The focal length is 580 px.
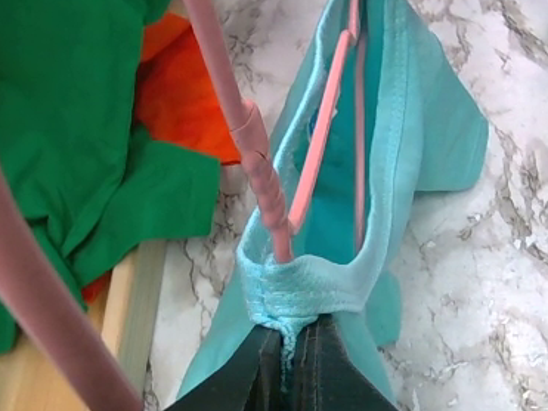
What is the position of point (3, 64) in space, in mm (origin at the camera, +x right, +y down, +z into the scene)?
(-180, -93, 411)

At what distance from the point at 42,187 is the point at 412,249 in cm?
29.1

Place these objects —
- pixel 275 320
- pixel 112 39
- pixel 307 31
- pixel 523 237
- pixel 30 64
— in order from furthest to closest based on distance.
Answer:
1. pixel 307 31
2. pixel 523 237
3. pixel 30 64
4. pixel 112 39
5. pixel 275 320

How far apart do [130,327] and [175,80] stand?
0.213 meters

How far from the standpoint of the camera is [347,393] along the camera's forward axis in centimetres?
8.8

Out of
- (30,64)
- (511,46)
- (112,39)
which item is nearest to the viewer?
(112,39)

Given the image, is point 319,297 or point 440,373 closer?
point 319,297

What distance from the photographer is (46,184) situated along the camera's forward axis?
0.460 metres

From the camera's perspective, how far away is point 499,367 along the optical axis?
39.1cm

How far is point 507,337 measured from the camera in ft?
1.317

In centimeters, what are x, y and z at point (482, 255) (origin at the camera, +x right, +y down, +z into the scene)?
(16.3, 3.9, 44.0)

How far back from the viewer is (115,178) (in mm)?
439

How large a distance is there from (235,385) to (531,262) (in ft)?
1.294

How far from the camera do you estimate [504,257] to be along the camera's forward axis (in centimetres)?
43.6

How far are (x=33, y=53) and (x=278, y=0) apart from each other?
31.2 cm

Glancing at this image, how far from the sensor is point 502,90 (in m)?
0.526

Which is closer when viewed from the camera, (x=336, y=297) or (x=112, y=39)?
(x=336, y=297)

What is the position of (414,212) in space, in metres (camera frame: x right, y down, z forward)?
(0.116, 0.006, 0.470)

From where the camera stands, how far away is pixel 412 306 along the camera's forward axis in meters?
0.427

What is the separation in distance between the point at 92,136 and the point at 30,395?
196mm

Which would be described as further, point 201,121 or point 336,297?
point 201,121

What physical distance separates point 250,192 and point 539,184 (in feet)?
0.802

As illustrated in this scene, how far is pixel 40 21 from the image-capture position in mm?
379
